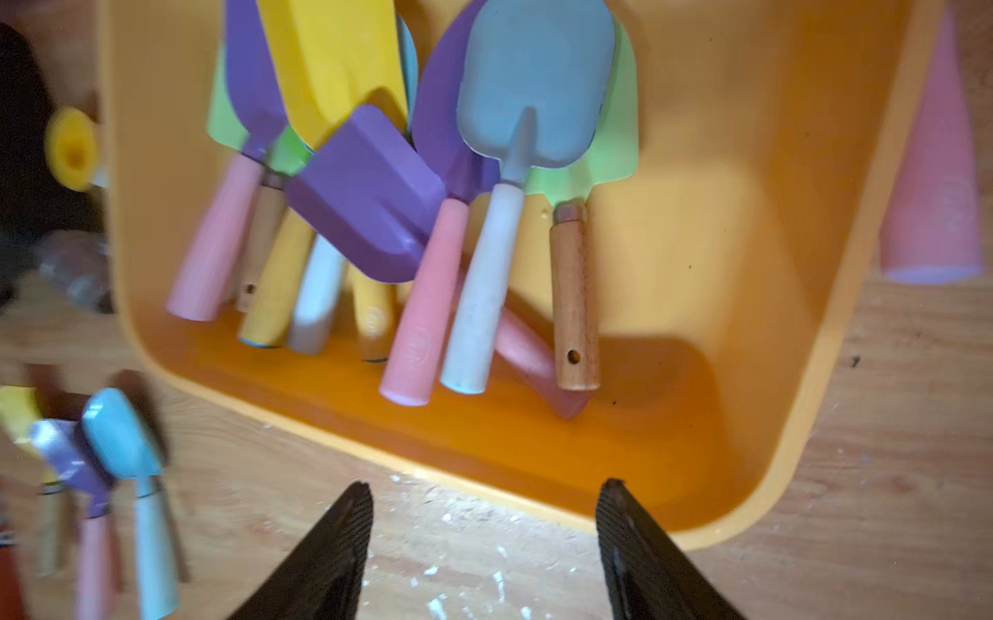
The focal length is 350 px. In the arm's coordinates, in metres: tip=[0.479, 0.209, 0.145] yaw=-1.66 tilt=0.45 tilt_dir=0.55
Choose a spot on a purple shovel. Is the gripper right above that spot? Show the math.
Purple shovel: pixel (198, 289)
Going straight down, the gripper lands at: (538, 380)
Error right in the image ≈ -0.211 m
Error up in the image ≈ 0.042 m
Image right, in the arm's axes = (cos(yaw), sin(yaw)) = (cos(-1.66), sin(-1.66)) = (-0.089, -0.996)
Image up, in the arm's axes = (-sin(yaw), cos(yaw)) = (0.996, -0.089)
Move = error right × image right + error up × image up = -0.211 × (-0.089, -0.996) + 0.042 × (0.996, -0.089) = (0.061, 0.206) m
New position = tip + move = (0.479, 0.209) + (0.061, 0.206) = (0.540, 0.415) m
Distance to move = √(0.061² + 0.206²) = 0.215 m
Lined up (within 0.02 m)? 0.215 ≥ 0.02, so no
